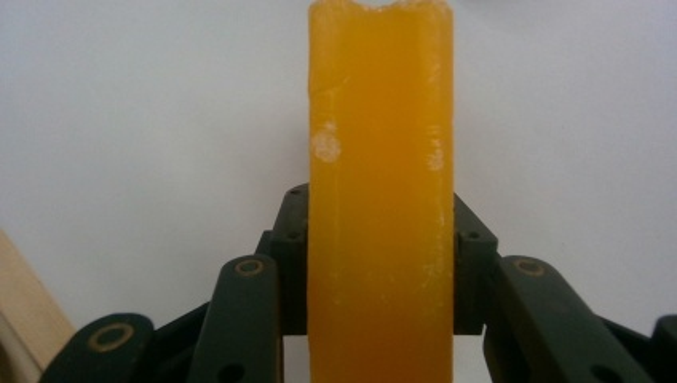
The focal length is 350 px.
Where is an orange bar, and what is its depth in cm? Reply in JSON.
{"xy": [379, 86], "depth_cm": 7.3}
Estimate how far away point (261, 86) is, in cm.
17.1
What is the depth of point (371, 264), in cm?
7.4
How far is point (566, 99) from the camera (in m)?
0.174
